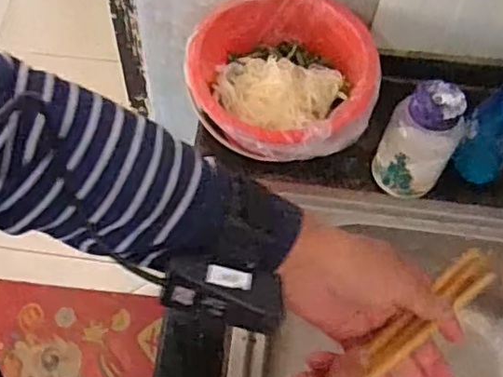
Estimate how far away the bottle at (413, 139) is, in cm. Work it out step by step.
Endpoints: (448, 83), (391, 196)
Physical size: about 12.2 cm
Apparent size = sqrt((448 - 391)^2 + (196 - 83)^2) = 127 px
Focal length: about 630 px
Distance = focal length * physical size / apparent size = 630 * 12.2 / 127 = 60.5 cm
